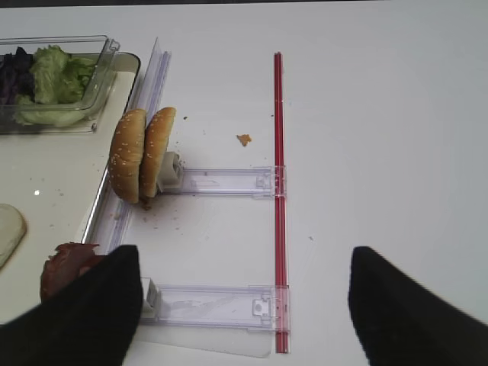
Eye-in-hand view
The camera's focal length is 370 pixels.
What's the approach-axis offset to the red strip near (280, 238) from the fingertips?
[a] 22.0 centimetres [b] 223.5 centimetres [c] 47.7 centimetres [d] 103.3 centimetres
a
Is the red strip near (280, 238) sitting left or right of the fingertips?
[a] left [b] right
b
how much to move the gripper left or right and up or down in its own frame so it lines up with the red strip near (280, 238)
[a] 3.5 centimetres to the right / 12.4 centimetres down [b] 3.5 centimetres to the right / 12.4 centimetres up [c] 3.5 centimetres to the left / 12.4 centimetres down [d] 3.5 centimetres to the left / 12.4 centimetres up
a
